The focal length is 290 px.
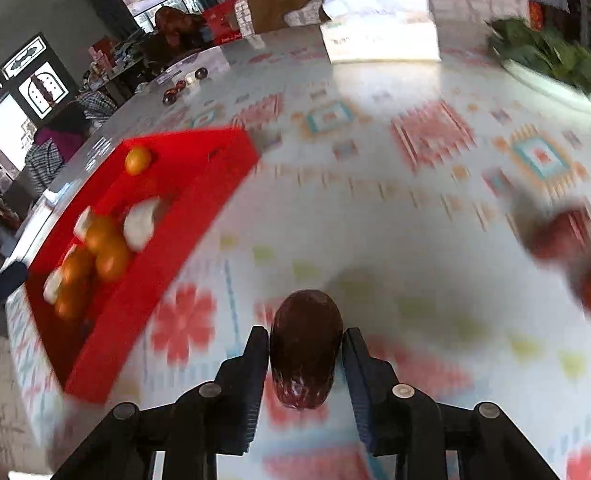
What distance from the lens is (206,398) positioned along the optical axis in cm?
6.9

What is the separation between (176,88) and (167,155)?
287mm

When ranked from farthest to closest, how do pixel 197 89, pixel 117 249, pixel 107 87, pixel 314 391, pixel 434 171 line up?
pixel 107 87, pixel 197 89, pixel 117 249, pixel 434 171, pixel 314 391

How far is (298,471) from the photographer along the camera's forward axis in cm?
9.8

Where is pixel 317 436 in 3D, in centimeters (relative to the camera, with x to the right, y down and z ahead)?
(0.9, 8.6, 10.6)

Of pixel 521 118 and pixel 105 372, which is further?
pixel 521 118

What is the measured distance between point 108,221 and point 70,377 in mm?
148

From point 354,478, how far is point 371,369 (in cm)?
5.8

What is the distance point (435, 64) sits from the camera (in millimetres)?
268

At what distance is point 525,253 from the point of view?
0.120m

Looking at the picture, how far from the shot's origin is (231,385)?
0.251 ft

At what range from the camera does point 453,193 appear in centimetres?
15.8

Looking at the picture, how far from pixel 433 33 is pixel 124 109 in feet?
2.507

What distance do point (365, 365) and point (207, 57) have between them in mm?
818

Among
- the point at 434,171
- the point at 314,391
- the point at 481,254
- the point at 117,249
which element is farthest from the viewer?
the point at 117,249

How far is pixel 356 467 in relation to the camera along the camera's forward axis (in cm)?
9.3

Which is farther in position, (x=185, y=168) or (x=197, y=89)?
(x=197, y=89)

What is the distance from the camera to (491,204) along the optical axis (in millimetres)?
145

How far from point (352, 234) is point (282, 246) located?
1.69 inches

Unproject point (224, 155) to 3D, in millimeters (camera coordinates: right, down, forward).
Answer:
(-52, -62, 202)

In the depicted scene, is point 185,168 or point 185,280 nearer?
point 185,280

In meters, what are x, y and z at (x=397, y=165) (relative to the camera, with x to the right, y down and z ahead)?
(0.069, -0.052, 0.186)

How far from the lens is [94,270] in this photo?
22.8cm
